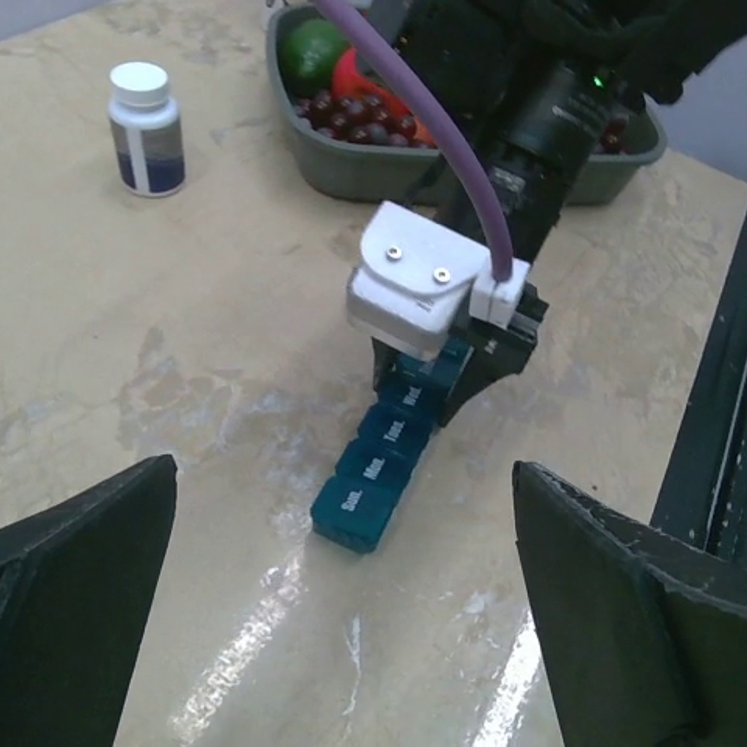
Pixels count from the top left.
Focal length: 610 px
estimated width of the cap = 4 cm
